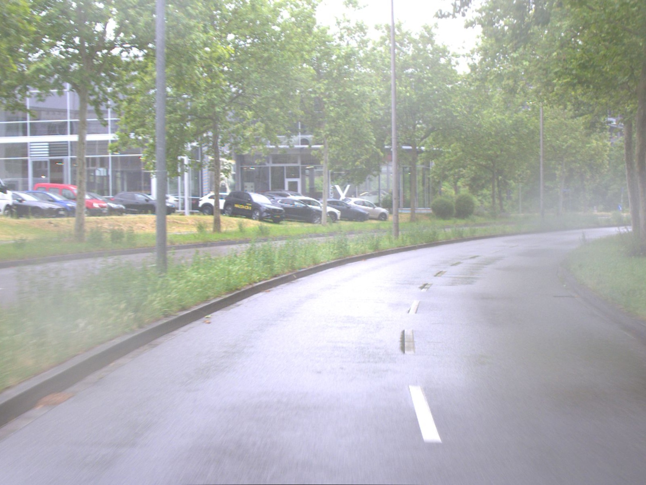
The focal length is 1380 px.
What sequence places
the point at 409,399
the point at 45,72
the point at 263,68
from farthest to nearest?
the point at 263,68, the point at 45,72, the point at 409,399

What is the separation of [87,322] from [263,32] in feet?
148

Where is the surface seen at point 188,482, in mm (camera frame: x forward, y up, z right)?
(8168, -1406, -794)

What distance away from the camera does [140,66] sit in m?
48.3

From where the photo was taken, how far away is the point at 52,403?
11.0 meters

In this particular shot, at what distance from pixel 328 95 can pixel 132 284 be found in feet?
184

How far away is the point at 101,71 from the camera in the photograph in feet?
153

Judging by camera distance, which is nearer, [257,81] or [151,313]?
[151,313]

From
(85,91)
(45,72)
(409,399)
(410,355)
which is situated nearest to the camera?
(409,399)

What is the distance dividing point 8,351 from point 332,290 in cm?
1617

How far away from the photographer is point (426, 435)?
998 cm

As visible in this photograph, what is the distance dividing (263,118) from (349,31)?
11.7 metres

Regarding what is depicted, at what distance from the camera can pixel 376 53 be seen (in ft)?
244

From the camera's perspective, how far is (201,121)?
61.8 metres

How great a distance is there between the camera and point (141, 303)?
53.3ft

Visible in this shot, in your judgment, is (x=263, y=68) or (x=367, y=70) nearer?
(x=263, y=68)

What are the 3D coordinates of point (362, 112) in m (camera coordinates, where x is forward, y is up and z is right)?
(73.25, 6.80, 2.11)

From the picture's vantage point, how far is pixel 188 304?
19.1 metres

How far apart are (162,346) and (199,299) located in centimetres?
347

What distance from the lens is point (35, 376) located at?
11154mm

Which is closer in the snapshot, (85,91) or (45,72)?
(45,72)

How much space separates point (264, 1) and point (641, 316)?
39245mm

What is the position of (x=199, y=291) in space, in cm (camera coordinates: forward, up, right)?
(2030, -72, -182)
